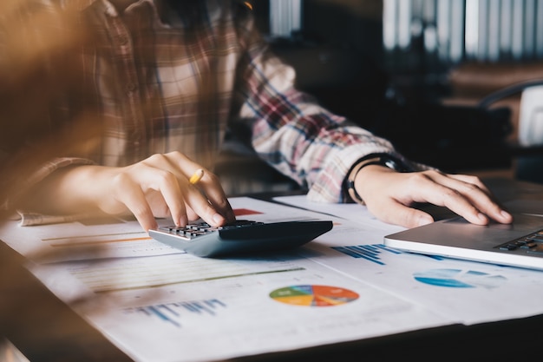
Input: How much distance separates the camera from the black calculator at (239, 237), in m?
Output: 0.942 m.
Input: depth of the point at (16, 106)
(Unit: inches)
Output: 19.5 in.
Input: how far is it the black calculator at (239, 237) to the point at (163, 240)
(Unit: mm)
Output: 129 mm.
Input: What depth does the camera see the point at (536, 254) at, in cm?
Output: 93.2 cm.
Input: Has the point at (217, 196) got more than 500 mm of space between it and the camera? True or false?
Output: True.
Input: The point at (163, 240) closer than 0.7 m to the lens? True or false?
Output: False.
